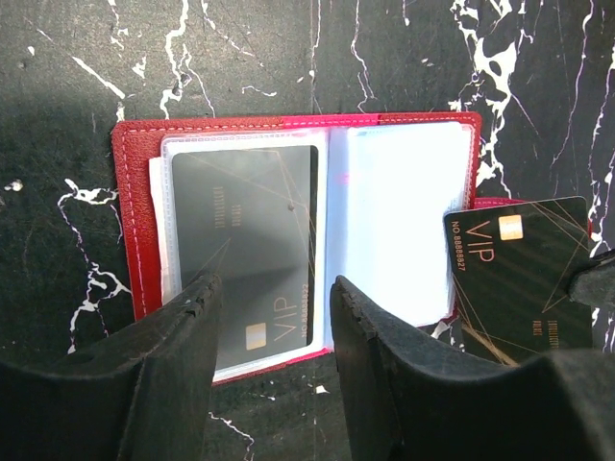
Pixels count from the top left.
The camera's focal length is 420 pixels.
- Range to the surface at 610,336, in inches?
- 12.7 in.
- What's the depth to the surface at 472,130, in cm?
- 19.3 cm.
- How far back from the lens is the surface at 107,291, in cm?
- 13.8 cm.
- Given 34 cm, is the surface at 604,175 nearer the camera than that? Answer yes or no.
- Yes.
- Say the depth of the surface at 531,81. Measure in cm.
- 21.1 cm.
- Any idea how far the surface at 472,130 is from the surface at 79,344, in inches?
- 7.2 in.
